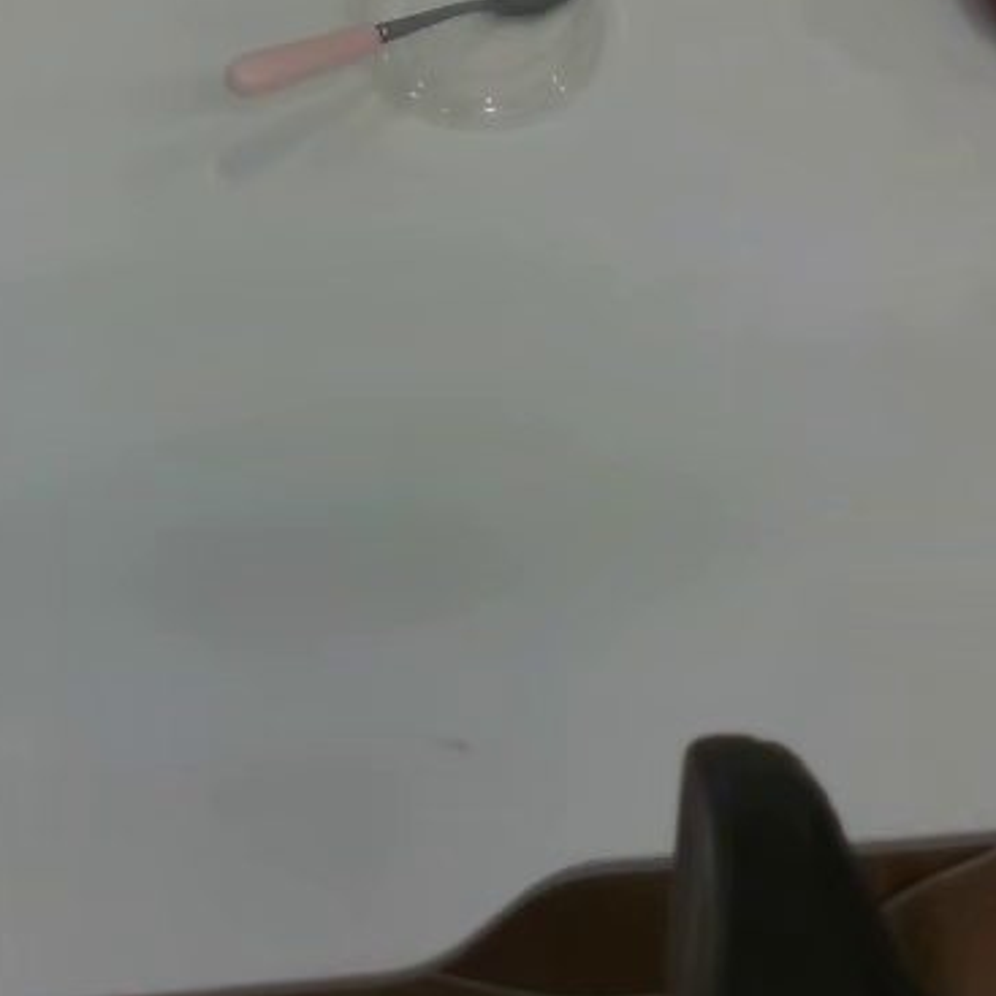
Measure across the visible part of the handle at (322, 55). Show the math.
Actual size ≈ 5.6 cm
Edge pixels: (226, 83), (380, 39)
Size in pixels = √((380 − 226)² + (83 − 39)²) = 160 px
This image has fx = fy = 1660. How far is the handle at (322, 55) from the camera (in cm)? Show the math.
Depth = focal length × actual size ÷ size in pixels = 1660 × 5.6 ÷ 160 = 58.1 cm
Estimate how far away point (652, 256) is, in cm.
54.4
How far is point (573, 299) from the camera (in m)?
0.537
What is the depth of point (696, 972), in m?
0.112
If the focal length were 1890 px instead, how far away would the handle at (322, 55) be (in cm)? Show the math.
Depth = focal length × actual size ÷ size in pixels = 1890 × 5.6 ÷ 160 = 66.2 cm
